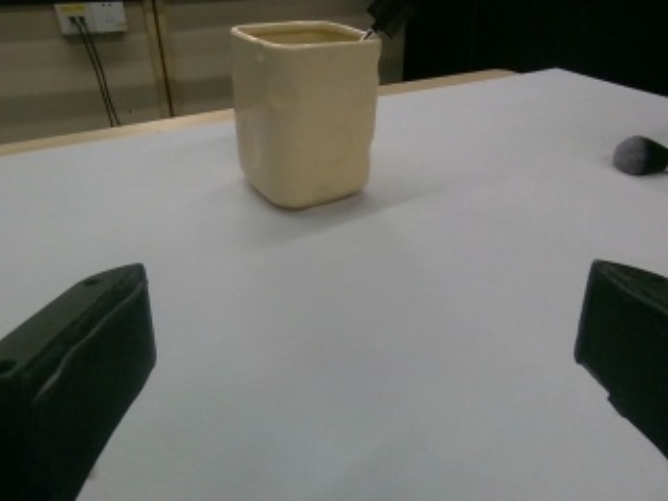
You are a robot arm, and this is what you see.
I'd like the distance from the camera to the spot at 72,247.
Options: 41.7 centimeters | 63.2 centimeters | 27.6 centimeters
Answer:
27.6 centimeters
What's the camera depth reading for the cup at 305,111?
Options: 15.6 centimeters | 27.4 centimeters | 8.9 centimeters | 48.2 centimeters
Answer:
27.4 centimeters
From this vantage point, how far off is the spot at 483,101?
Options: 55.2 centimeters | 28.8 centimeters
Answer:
55.2 centimeters
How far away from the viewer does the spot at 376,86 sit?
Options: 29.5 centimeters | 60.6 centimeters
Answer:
29.5 centimeters
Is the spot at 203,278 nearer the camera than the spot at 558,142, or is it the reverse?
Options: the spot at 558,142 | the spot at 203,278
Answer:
the spot at 203,278
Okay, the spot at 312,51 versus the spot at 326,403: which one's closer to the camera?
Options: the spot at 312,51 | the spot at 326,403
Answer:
the spot at 326,403
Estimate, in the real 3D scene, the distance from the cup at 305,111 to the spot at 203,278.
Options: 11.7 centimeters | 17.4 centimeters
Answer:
11.7 centimeters
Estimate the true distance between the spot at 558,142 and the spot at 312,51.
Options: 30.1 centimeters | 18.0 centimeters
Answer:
30.1 centimeters
